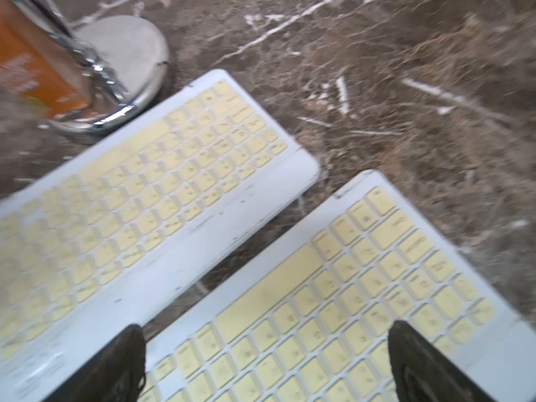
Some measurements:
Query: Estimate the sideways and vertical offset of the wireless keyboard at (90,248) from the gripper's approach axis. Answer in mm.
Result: 145 millimeters to the left, 48 millimeters down
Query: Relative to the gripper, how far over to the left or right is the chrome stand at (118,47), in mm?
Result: 155 millimeters to the left
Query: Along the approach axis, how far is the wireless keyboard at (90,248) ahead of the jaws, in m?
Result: about 0.105 meters
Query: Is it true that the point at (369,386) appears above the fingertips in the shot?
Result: no
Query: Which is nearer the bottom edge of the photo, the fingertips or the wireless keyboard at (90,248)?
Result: the fingertips
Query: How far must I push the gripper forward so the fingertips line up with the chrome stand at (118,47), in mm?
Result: about 237 millimeters
